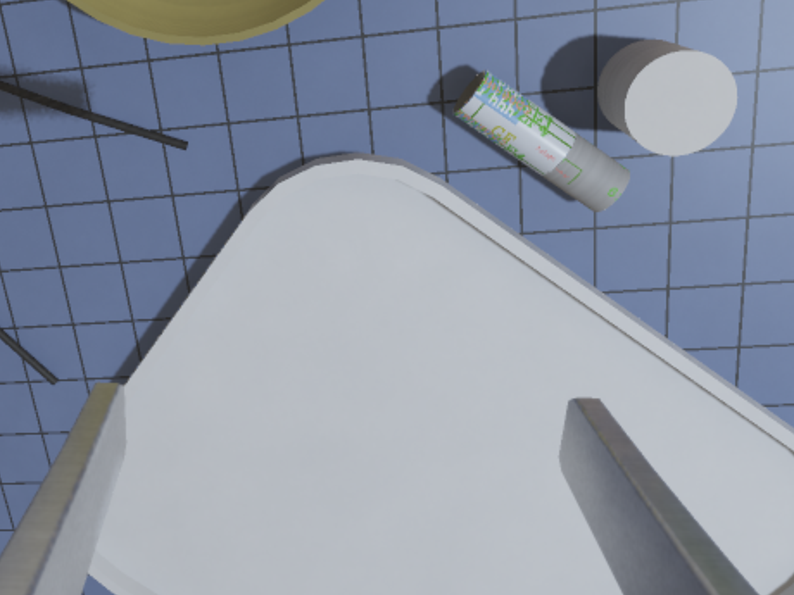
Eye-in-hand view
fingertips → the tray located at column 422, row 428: 10.4 in.
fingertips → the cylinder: 8.3 in.
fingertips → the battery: 8.3 in.
